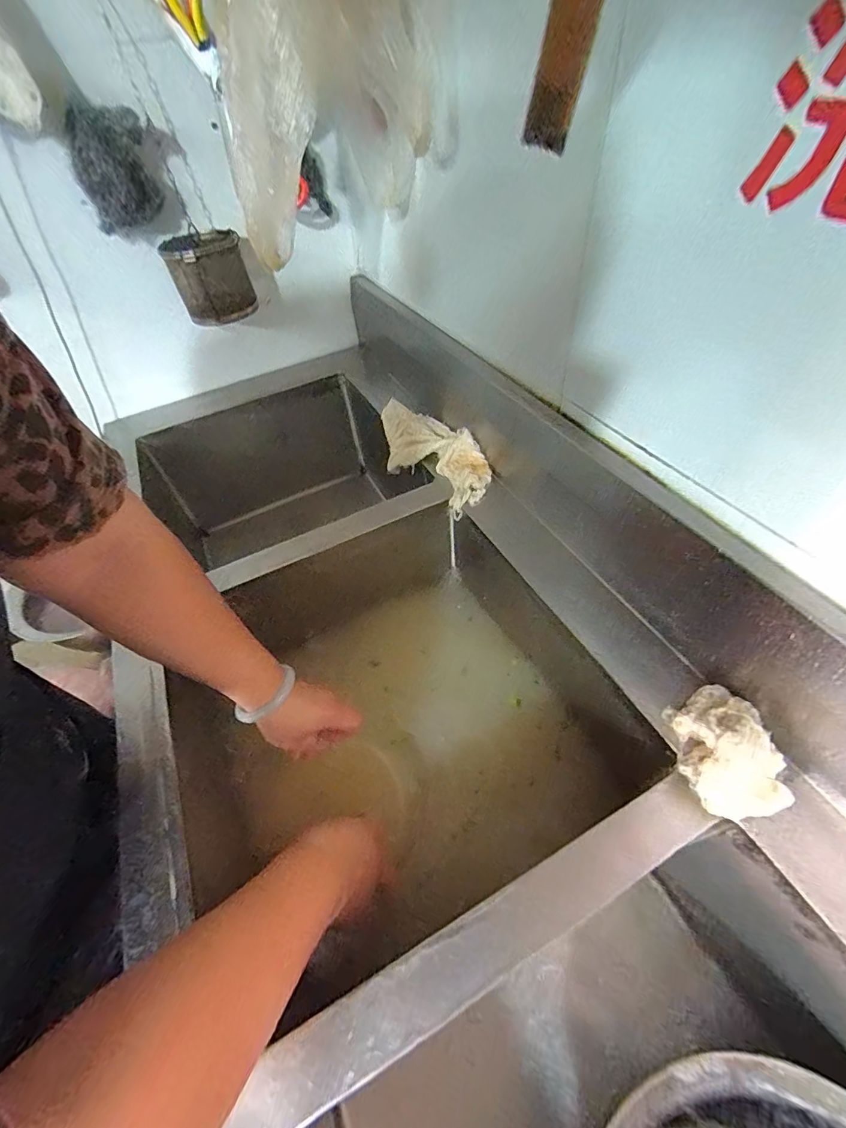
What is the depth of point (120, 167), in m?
0.562
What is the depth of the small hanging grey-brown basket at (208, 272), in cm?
69.9
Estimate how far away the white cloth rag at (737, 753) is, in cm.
34.5
